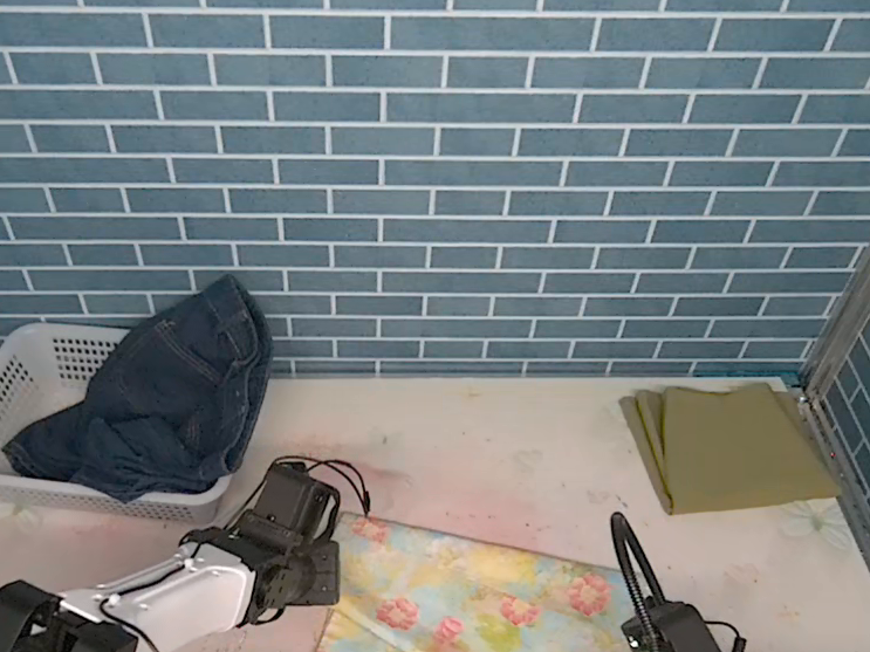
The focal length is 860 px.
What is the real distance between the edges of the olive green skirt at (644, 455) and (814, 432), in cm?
23.2
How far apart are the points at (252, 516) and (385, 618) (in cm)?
26.5
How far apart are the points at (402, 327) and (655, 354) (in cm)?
37.6
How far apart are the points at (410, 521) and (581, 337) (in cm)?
38.4
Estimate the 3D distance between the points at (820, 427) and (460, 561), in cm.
62.0
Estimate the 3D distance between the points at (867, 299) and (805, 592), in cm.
41.7
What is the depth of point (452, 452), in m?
1.159
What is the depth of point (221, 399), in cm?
106.7
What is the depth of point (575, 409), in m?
1.214
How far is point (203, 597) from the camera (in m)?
0.629
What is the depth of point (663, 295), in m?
1.176
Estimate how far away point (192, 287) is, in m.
1.162
